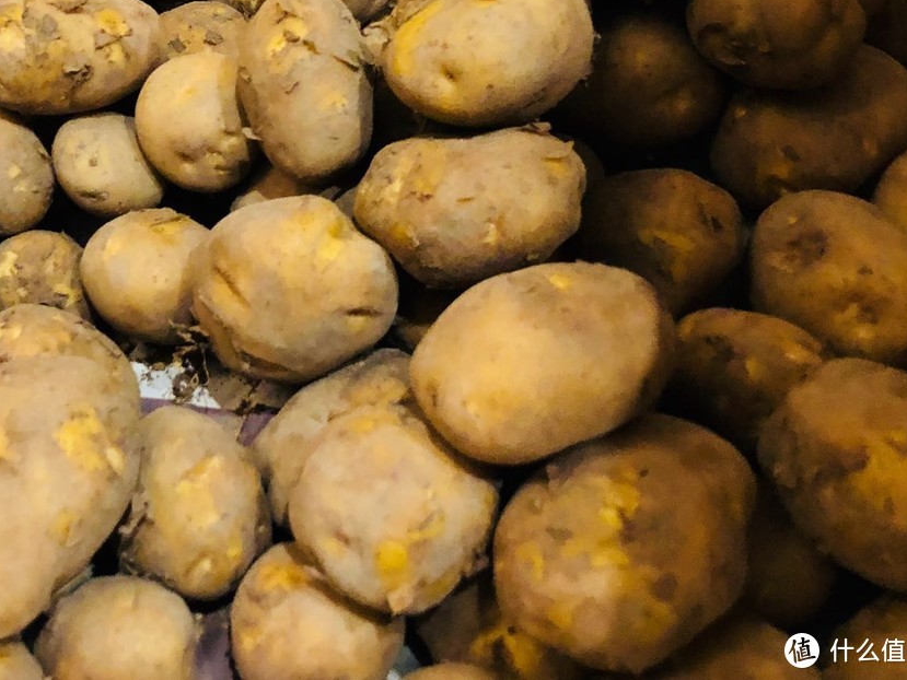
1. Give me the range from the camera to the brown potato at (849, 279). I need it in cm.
49.3
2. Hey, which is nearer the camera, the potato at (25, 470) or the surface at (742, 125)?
potato at (25, 470)
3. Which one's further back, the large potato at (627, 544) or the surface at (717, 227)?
surface at (717, 227)
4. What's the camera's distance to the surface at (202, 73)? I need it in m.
0.544
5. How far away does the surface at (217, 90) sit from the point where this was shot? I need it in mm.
539
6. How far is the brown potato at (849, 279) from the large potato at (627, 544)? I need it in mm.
156
